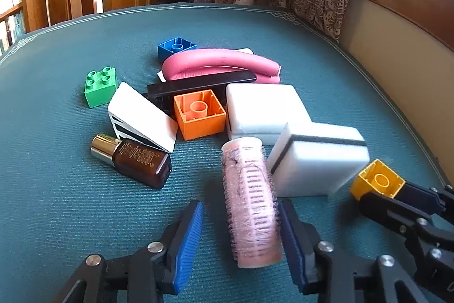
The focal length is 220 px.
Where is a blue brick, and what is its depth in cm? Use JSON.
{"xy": [176, 47], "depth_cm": 21.4}
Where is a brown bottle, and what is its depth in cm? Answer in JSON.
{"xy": [135, 161], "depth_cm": 12.1}
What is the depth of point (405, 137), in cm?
22.0
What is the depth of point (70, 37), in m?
0.258
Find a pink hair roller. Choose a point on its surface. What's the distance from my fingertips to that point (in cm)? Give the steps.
Where the fingertips would meet: at (239, 207), depth ~ 13.1 cm
Pink hair roller: at (251, 203), depth ~ 10.5 cm
Forward = object depth - fingertip depth = 10.5 - 13.1 = -2.6 cm
Right of the fingertips ~ 0.6 cm
Down from the fingertips ~ -0.9 cm
Distance = sqrt(forward**2 + right**2 + down**2) = sqrt((-2.6)**2 + 0.6**2 + (-0.9)**2) = 2.8 cm
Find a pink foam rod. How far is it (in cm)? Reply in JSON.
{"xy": [219, 61], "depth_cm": 17.0}
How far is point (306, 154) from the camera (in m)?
0.109
